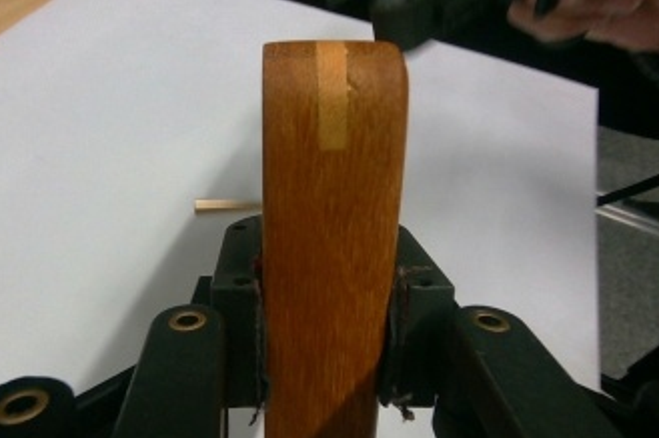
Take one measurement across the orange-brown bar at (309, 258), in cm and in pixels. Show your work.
Real span ≈ 2.3 cm
Endpoints: (263, 258), (395, 259)
Apparent span = √((395 - 263)² + (259 - 258)²) = 132 px
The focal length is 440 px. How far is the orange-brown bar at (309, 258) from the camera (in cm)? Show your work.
Distance = focal length × real span / apparent span = 440 × 2.3 / 132 = 7.7 cm
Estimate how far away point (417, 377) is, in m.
0.081
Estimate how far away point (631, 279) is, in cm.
106.0
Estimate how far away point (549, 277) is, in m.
0.273
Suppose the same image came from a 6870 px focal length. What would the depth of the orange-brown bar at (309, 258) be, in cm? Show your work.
Distance = focal length × real span / apparent span = 6870 × 2.3 / 132 = 119.7 cm
